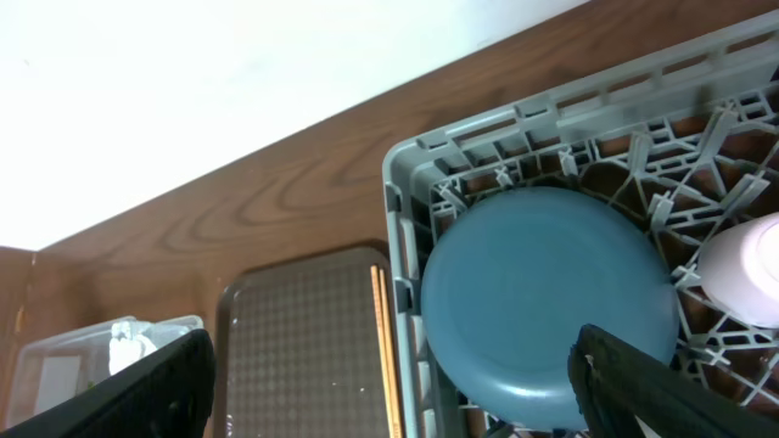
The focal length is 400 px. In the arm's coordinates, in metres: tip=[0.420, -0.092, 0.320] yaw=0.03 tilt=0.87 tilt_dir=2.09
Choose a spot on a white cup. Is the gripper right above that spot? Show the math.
White cup: at (739, 254)
Going straight down, the gripper lands at: (540, 352)
Gap right in the image: about 0.124 m
Gap up in the image: about 0.057 m
Image right, in the arm's axes = (cos(yaw), sin(yaw)) = (cos(0.03), sin(0.03)) = (1.000, 0.030)
Image up, in the arm's axes = (-sin(yaw), cos(yaw)) = (-0.030, 1.000)
Move = gap right * image right + gap up * image up = 0.124 * (1.000, 0.030) + 0.057 * (-0.030, 1.000) = (0.122, 0.061) m
Goal = tip + move = (0.420, -0.092) + (0.122, 0.061) = (0.542, -0.031) m
Length of the move = sqrt(0.122^2 + 0.061^2) = 0.136 m
Lined up (within 0.02 m)? 0.136 >= 0.02, so no
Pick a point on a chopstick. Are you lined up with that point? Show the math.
Chopstick: at (377, 273)
Going straight down, the gripper lands at: (540, 352)
Gap right in the image: about -0.193 m
Gap up in the image: about 0.088 m
Image right, in the arm's axes = (cos(yaw), sin(yaw)) = (cos(0.03), sin(0.03)) = (1.000, 0.030)
Image up, in the arm's axes = (-sin(yaw), cos(yaw)) = (-0.030, 1.000)
Move = gap right * image right + gap up * image up = -0.193 * (1.000, 0.030) + 0.088 * (-0.030, 1.000) = (-0.196, 0.082) m
Goal = tip + move = (0.420, -0.092) + (-0.196, 0.082) = (0.224, -0.010) m
Length of the move = sqrt((-0.196)^2 + 0.082^2) = 0.212 m
Lined up (within 0.02 m)? 0.212 >= 0.02, so no
